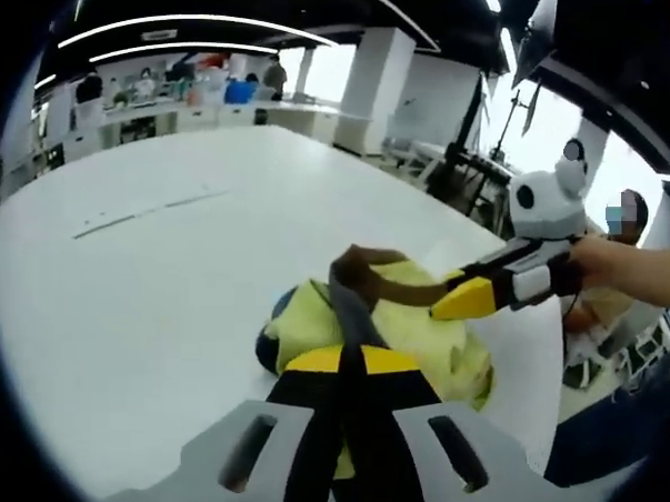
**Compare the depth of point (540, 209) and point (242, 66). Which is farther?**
Point (242, 66).

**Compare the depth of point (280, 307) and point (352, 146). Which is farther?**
Point (352, 146).

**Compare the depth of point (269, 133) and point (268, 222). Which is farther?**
Point (269, 133).

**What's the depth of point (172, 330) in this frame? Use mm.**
155 mm.

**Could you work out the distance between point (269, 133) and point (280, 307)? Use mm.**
833 mm.

